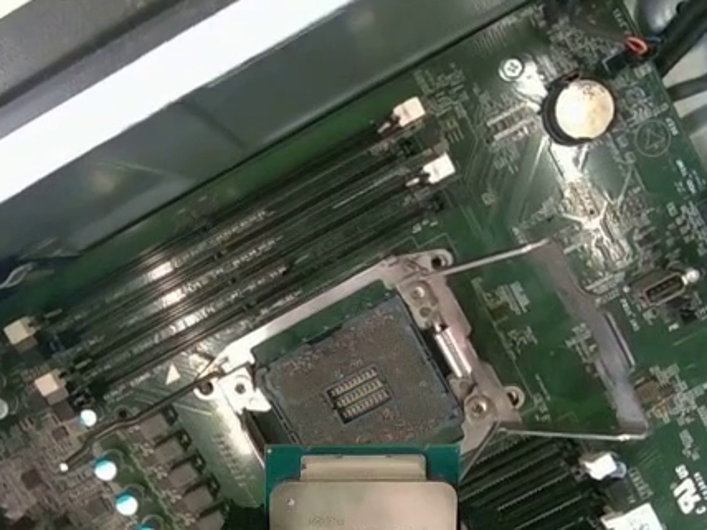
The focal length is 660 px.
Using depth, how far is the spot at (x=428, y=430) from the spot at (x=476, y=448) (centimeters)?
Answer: about 1.8 cm
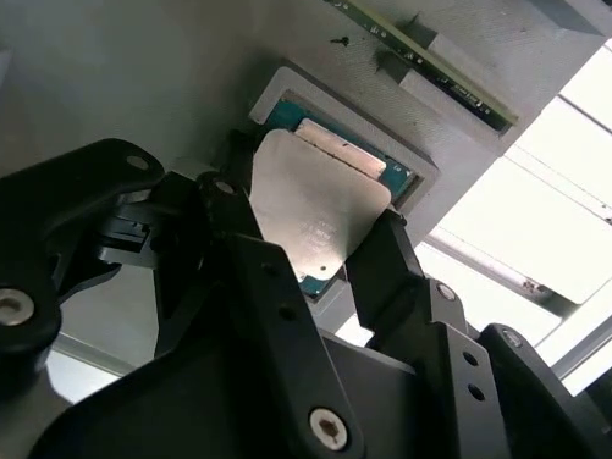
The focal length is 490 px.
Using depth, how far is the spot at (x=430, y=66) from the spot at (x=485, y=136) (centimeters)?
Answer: about 2.5 cm
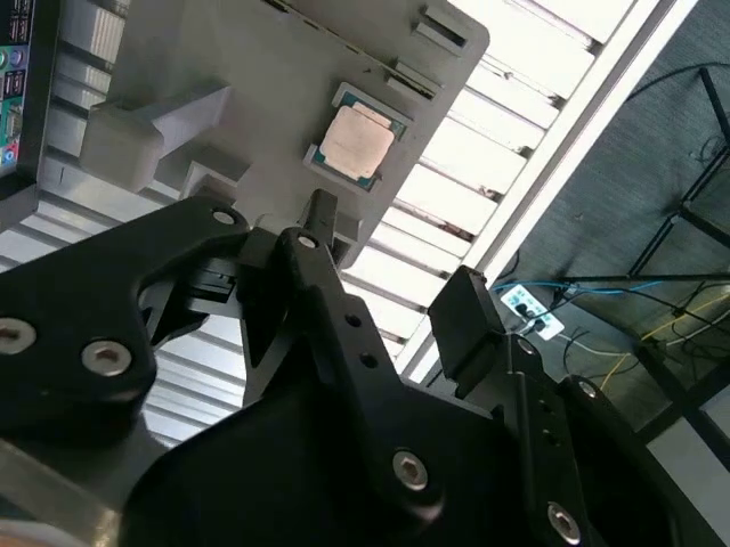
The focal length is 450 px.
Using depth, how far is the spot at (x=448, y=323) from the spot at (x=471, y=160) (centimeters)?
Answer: about 22.3 cm
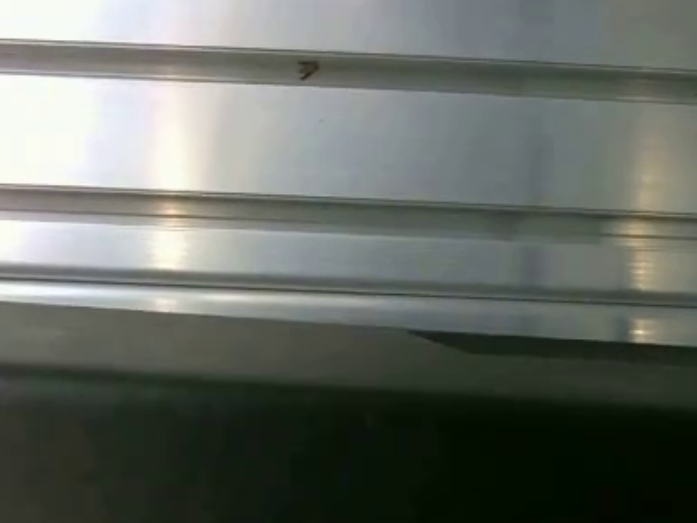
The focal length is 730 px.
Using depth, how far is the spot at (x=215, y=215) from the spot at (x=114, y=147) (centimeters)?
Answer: about 3.4 cm
